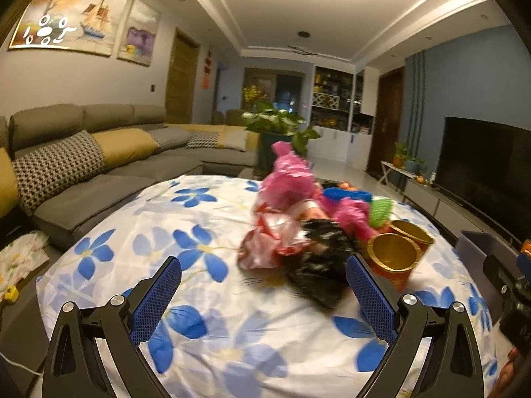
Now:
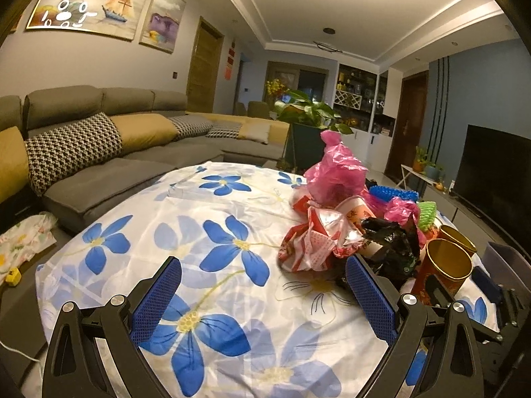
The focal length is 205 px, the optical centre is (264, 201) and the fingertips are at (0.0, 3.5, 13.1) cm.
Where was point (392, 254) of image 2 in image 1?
[332, 251]
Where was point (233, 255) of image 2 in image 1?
[197, 257]
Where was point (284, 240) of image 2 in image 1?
[242, 243]
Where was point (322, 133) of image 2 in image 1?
[275, 144]
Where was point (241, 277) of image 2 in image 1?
[202, 275]
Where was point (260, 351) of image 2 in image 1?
[216, 334]
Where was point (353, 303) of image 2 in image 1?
[303, 295]
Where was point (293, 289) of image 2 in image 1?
[248, 284]
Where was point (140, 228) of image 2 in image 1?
[121, 240]
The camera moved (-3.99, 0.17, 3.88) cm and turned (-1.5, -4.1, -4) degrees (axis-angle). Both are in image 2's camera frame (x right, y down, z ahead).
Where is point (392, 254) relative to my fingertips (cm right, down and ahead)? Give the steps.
Same point in image 1: (332, 251)
Lens distortion: too large to triangulate
Depth ≈ 16.1 cm
Right of the camera ≈ 12.1 cm
Down from the camera ≈ 5.0 cm
Offset = (right, down, depth) - fingertips = (12.1, 5.0, 16.1) - (0.0, 3.5, 13.1) = (12.1, 1.5, 3.0) cm
If I closed now, would that point be between the fingertips? no
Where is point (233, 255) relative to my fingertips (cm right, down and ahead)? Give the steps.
Same point in image 1: (197, 257)
Lens distortion: too large to triangulate
Depth ≈ 21.8 cm
Right of the camera ≈ -3.4 cm
Down from the camera ≈ 5.9 cm
Offset = (right, down, depth) - fingertips = (-3.4, 5.9, 21.8) - (0.0, 3.5, 13.1) = (-3.4, 2.4, 8.7) cm
If I closed now, would that point be between the fingertips? no
